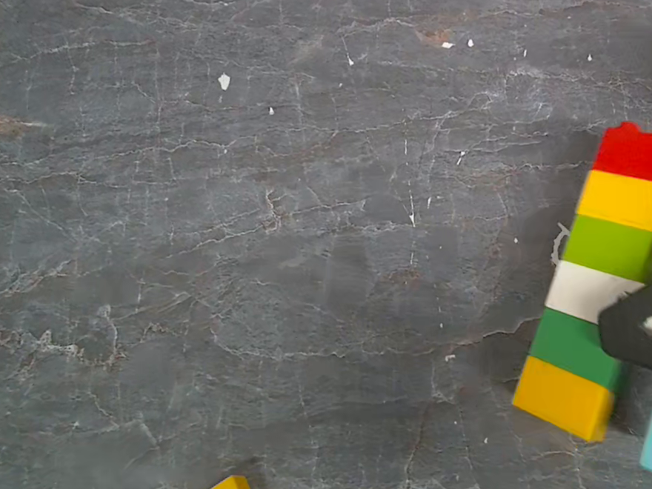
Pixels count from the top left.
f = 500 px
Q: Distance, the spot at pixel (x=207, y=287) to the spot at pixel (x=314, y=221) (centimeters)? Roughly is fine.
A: roughly 6 cm
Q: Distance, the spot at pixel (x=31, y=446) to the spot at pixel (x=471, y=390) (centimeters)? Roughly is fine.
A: roughly 18 cm
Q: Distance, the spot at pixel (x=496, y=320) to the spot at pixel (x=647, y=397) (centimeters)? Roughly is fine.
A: roughly 8 cm
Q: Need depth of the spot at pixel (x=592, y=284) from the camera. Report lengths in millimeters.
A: roughly 184 mm
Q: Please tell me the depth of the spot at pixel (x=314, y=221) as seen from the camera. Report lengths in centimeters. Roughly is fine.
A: roughly 26 cm
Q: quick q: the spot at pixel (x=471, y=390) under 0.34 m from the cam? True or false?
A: true
